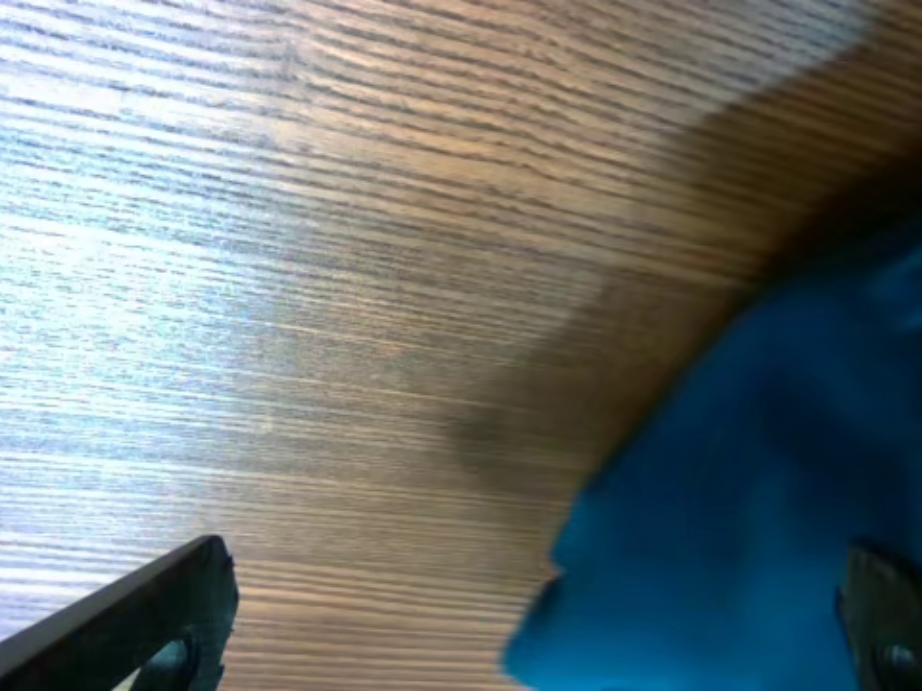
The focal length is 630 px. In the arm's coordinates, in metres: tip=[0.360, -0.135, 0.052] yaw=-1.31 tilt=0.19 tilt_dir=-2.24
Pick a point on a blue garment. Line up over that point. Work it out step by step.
Blue garment: pixel (909, 411)
Spot straight below the gripper: (506, 334)
Offset right in the picture ~ 0.092 m
Offset up in the picture ~ -0.012 m
Picture right, in the arm's axes = (cos(yaw), sin(yaw)) = (cos(-1.31), sin(-1.31)) = (0.258, -0.966)
Picture up, in the arm's axes = (-sin(yaw), cos(yaw)) = (0.966, 0.258)
Move = offset right * picture right + offset up * picture up = 0.092 * (0.258, -0.966) + (-0.012) * (0.966, 0.258) = (0.012, -0.092) m
Target = tip + move = (0.360, -0.135) + (0.012, -0.092) = (0.372, -0.227) m
Distance to move = sqrt(0.012**2 + (-0.092)**2) = 0.093 m
Already lined up (within 0.02 m)? 0.093 >= 0.02, so no
